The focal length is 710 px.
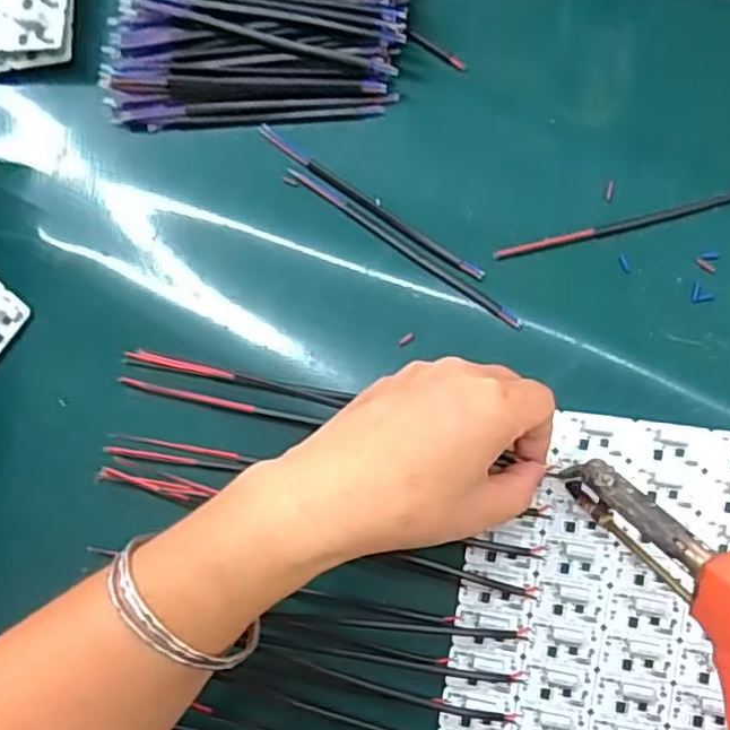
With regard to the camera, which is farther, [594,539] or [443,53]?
[443,53]

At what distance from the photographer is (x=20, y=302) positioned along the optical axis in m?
0.429

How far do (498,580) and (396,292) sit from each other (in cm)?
15.0

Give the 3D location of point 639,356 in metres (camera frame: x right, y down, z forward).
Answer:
(0.131, -0.004, 0.330)

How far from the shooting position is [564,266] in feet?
1.156

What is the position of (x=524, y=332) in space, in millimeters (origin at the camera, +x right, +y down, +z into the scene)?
(79, -14, 348)

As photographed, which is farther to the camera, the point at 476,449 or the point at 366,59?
the point at 366,59

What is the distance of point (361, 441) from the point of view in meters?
0.269

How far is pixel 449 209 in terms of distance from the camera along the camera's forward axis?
1.240 feet

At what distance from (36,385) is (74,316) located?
0.042 meters

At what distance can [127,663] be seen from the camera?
25.5cm

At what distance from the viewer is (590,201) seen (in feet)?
1.180

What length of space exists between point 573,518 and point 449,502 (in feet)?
0.283

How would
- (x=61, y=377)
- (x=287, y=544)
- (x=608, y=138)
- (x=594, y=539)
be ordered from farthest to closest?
(x=61, y=377)
(x=608, y=138)
(x=594, y=539)
(x=287, y=544)

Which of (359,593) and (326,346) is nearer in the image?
(359,593)

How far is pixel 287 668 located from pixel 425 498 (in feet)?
0.453

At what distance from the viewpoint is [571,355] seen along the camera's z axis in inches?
13.32

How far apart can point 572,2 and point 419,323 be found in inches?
6.98

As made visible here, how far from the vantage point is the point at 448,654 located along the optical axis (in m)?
0.317

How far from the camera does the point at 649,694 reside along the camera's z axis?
0.934ft

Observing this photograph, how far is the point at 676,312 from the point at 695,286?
1.5cm

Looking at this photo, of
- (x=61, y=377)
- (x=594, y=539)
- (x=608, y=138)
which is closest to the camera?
(x=594, y=539)

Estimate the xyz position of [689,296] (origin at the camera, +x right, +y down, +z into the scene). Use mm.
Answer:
(156, -32, 332)
